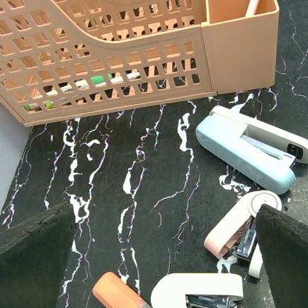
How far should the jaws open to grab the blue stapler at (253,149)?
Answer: To grasp the blue stapler at (253,149), the gripper must open about 5.0 cm.
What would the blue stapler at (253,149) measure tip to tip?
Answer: Lengthwise, the blue stapler at (253,149) comes in at around 9.4 cm.
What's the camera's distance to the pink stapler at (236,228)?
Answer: From the lens, the pink stapler at (236,228) is about 23.9 cm away.
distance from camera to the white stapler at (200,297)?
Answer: The range from the camera to the white stapler at (200,297) is 22.2 cm.
